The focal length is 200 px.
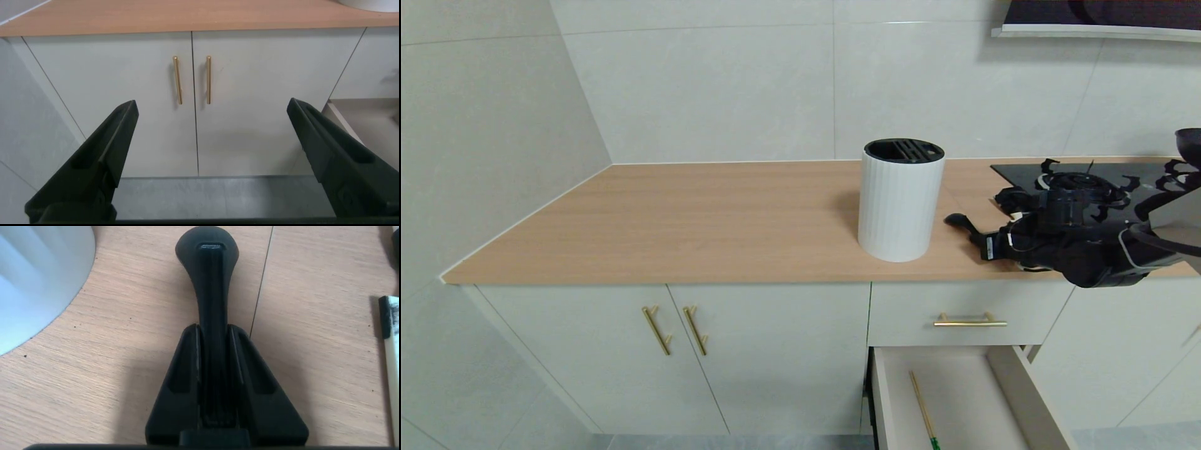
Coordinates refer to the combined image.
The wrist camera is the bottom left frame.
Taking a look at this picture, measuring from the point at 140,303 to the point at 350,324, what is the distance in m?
0.16

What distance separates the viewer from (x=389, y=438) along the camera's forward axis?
0.12m

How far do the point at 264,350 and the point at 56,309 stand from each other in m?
0.15

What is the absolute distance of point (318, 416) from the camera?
0.12 m

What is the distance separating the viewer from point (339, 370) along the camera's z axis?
0.453 ft

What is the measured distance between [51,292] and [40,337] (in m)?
0.03

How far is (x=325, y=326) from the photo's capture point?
15.3 centimetres

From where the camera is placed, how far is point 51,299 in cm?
13.7

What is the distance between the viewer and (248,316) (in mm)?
154

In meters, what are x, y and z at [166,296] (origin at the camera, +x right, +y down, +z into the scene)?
(-0.024, -0.031, 0.157)

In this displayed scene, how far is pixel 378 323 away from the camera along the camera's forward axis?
0.486 ft

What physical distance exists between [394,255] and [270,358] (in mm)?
143

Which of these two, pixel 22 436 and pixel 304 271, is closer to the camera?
pixel 22 436

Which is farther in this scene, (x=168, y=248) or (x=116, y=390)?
(x=168, y=248)

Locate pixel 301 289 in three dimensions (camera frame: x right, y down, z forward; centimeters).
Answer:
(8.3, -3.8, 16.3)

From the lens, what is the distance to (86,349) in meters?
0.14

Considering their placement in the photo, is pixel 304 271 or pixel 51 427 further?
pixel 304 271

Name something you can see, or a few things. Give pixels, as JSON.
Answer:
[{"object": "handle", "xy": [209, 282]}]
